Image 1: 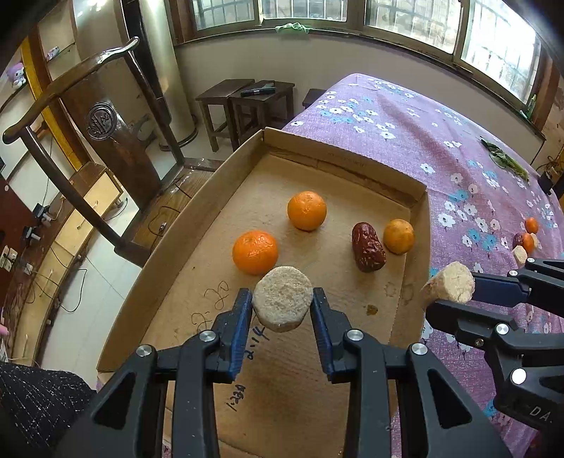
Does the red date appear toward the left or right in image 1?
right
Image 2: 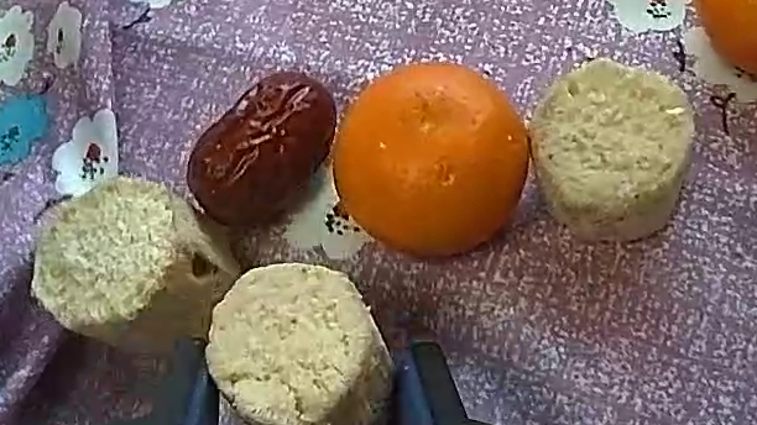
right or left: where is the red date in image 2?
left
